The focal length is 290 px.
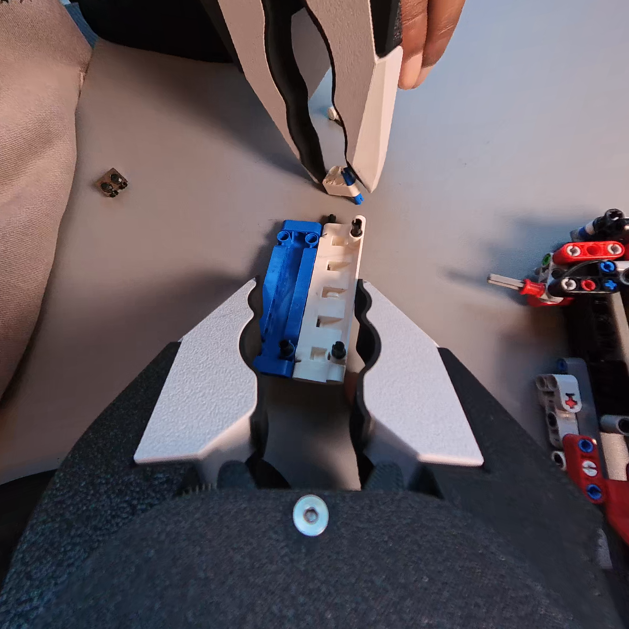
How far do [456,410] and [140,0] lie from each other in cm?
33.2

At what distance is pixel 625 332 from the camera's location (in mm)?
130

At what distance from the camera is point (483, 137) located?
0.18 metres

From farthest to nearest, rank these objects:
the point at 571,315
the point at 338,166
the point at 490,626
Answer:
the point at 338,166 → the point at 571,315 → the point at 490,626

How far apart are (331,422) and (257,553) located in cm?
10.5

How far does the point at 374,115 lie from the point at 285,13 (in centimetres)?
5.6

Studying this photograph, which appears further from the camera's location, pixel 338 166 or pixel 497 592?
pixel 338 166

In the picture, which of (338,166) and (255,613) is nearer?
(255,613)

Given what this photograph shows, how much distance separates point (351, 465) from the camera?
143 mm

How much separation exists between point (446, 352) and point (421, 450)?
3.7 centimetres

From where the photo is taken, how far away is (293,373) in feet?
0.44

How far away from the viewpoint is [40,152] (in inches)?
6.67

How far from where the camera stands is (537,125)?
0.575ft

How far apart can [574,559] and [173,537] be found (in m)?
0.07

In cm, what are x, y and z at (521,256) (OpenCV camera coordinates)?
(11.1, -3.1, 15.8)

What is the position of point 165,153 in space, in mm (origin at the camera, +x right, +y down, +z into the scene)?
(-103, -111, 200)

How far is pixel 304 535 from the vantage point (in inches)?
1.90

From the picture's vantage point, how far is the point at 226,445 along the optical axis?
0.07m

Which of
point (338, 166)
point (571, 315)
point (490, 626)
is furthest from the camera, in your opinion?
point (338, 166)

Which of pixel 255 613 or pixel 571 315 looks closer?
pixel 255 613

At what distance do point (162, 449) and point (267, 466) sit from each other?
91 millimetres

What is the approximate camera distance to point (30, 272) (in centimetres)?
16.4

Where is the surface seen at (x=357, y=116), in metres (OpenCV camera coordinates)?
(0.018, -0.083, 0.121)
